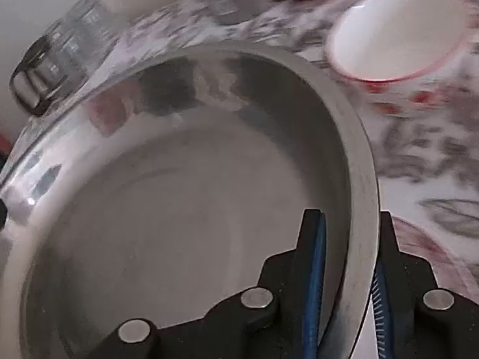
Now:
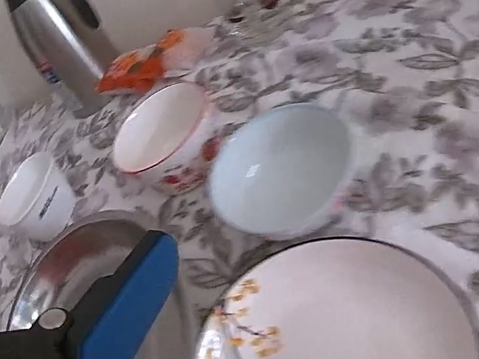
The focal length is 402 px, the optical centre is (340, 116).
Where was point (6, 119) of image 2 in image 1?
[116, 27]
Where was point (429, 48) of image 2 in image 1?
out of view
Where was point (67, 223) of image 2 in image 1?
hidden
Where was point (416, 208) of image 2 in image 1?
out of view
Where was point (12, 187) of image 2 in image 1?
hidden
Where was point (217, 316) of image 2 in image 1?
out of view
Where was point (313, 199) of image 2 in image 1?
out of view
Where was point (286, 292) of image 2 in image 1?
out of view
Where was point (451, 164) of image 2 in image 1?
out of view
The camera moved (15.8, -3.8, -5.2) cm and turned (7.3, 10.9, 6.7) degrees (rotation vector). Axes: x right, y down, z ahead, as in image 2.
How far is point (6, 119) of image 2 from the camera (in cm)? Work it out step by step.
Match in image 1: (116, 27)
Lens distortion: too large to triangulate
Estimated depth ≈ 63.7 cm
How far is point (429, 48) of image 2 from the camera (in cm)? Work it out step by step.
Match in image 1: out of view, so can't triangulate
Estimated depth ≈ 40.0 cm
